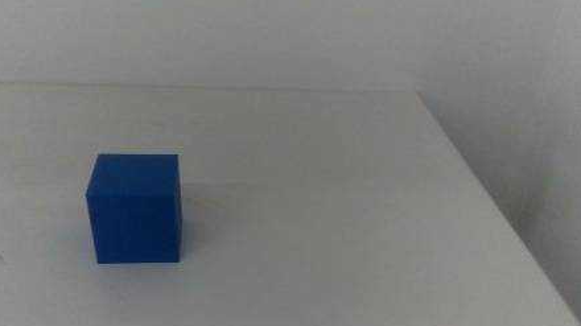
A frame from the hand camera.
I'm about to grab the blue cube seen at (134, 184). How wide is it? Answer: 0.054 m
